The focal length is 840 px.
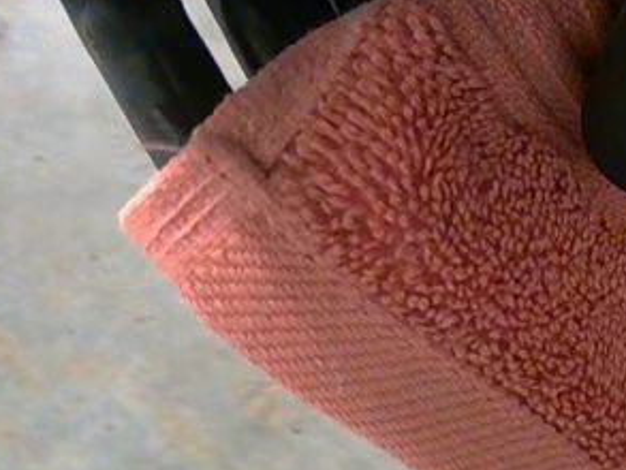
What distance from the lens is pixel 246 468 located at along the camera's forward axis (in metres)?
0.653

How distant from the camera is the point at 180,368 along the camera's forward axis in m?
0.670

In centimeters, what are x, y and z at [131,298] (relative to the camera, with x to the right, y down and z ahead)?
(-13.8, 4.9, 68.4)

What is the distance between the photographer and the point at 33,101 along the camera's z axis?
2.356 ft

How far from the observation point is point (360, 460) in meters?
0.644

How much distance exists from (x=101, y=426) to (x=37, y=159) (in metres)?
0.217

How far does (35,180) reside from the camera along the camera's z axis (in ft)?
2.320

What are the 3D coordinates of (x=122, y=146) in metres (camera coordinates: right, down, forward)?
(-0.149, -0.071, 0.704)

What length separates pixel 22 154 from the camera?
28.01 inches

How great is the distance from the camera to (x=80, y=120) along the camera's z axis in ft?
2.334

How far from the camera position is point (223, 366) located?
2.189ft

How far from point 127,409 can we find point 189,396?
47mm

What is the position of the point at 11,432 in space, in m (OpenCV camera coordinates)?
(-0.223, 0.149, 0.678)

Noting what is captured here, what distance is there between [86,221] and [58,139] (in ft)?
0.233

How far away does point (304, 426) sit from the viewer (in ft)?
2.143
